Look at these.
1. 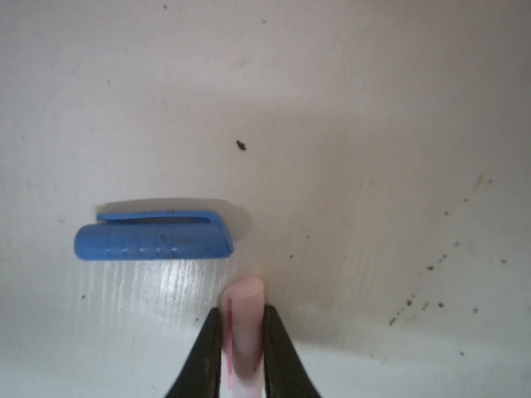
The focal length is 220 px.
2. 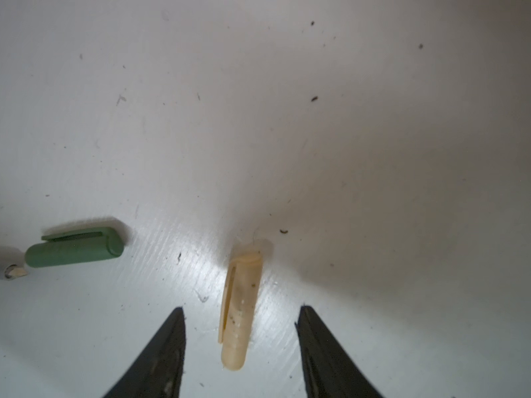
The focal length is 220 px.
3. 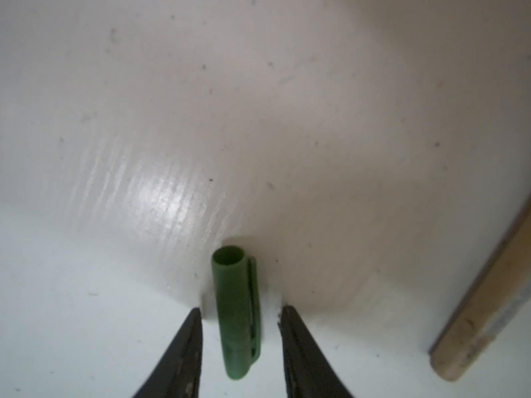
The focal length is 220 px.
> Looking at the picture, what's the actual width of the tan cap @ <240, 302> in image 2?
0.7 inches
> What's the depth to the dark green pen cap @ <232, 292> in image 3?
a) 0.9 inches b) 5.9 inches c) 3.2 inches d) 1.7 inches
c
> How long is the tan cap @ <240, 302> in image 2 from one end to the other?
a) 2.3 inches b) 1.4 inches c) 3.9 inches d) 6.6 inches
a
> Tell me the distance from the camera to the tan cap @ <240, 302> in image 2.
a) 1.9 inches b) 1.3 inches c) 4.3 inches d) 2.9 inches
c
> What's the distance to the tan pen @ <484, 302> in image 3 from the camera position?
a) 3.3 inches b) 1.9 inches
a
